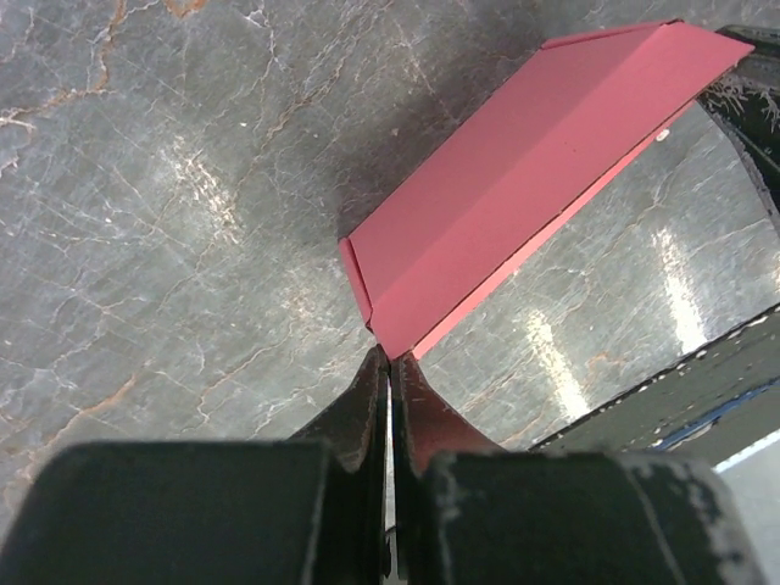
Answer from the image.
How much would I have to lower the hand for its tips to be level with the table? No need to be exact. 9 centimetres.
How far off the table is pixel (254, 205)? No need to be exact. 0 centimetres.
